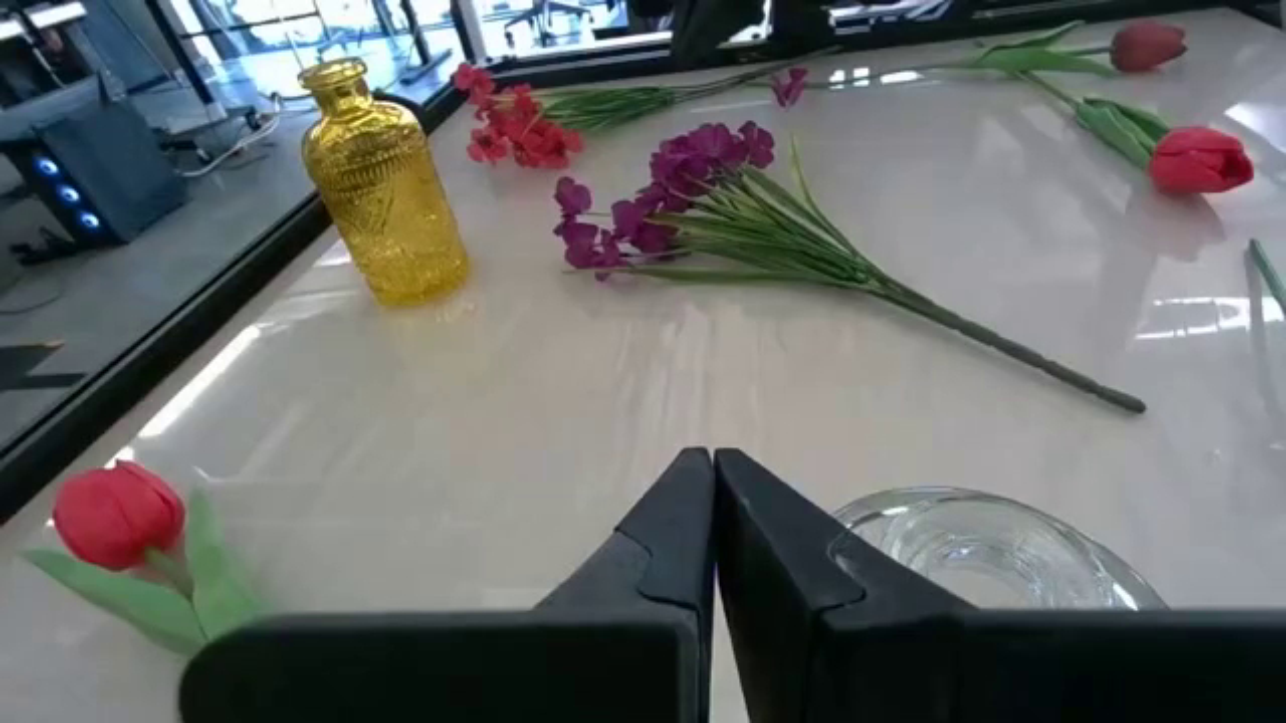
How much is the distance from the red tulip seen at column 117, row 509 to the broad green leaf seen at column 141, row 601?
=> 0.045m.
